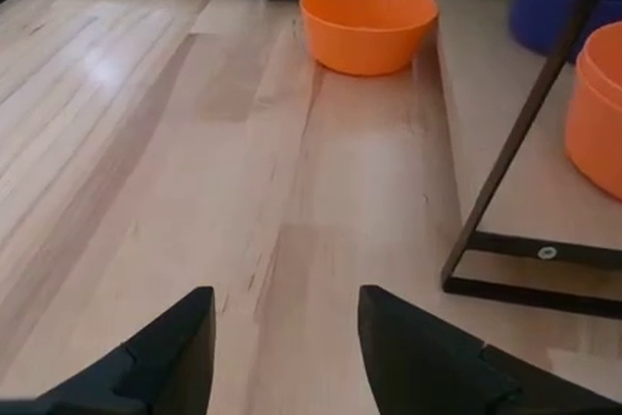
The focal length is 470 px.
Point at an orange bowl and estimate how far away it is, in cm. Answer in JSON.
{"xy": [367, 15], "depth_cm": 45.3}
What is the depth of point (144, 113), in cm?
37.6
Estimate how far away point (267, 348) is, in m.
0.228
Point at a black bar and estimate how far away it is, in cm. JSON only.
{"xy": [612, 309], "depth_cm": 24.0}
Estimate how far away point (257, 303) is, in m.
0.247
